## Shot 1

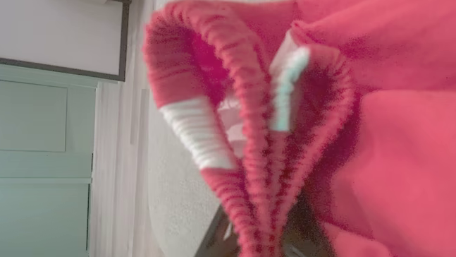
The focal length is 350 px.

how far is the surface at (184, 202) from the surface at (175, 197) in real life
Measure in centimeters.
About 3 cm.

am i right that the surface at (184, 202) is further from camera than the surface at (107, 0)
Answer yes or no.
No.

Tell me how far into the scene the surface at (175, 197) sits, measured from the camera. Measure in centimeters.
About 40 cm.

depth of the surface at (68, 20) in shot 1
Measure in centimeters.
About 215 cm.

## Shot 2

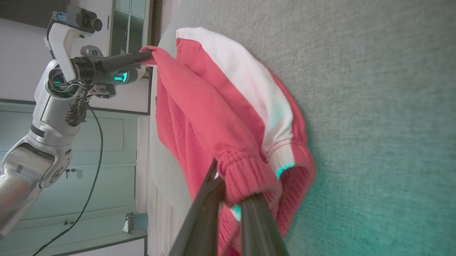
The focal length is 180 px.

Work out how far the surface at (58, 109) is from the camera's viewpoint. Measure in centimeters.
About 28 cm.

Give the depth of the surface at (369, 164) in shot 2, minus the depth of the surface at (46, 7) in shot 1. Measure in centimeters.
-201 cm.

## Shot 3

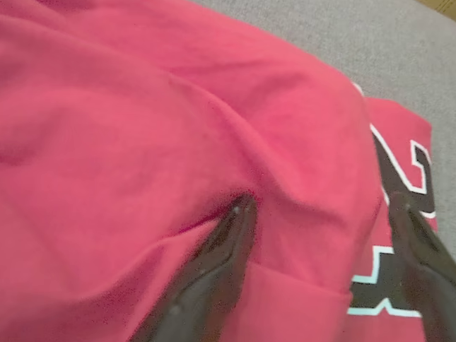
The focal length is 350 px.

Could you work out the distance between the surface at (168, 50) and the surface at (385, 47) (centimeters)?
About 15 cm.

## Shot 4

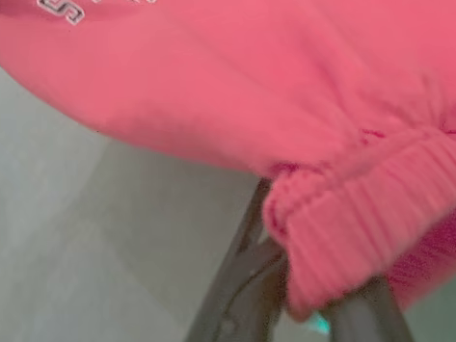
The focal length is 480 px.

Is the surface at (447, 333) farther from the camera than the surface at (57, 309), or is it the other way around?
The surface at (57, 309).

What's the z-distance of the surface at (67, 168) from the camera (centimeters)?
About 37 cm.

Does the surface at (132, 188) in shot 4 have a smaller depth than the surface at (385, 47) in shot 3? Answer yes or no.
No.

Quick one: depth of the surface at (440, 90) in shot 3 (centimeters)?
About 22 cm.

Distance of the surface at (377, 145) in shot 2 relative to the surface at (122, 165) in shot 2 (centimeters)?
About 329 cm.

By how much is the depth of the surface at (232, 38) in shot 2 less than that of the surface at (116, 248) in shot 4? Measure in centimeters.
14 cm.

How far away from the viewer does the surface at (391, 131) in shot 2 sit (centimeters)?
About 7 cm.

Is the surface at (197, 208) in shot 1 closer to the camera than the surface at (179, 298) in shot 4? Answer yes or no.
No.

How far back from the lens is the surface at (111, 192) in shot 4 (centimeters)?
About 33 cm.

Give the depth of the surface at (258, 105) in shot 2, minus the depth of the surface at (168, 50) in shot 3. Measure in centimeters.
-3 cm.

